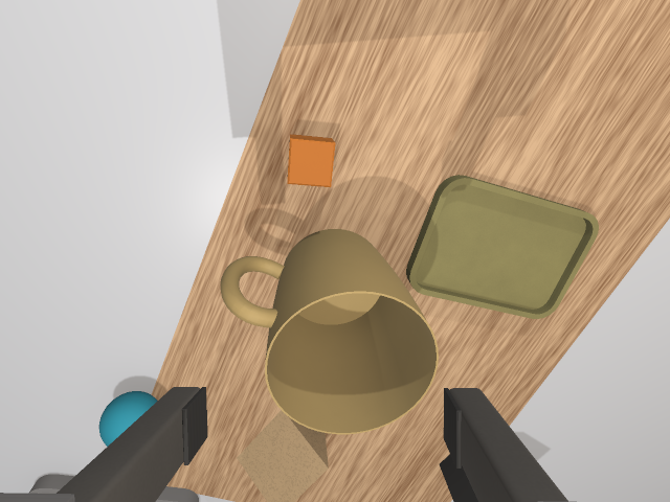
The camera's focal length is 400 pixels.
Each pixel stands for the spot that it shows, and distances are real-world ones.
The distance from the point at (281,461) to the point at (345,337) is 5.3 in.
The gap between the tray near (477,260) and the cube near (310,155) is 3.0 in.
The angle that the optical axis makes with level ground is 67°.
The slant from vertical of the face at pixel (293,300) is 1°.
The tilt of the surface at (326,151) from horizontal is 0°.
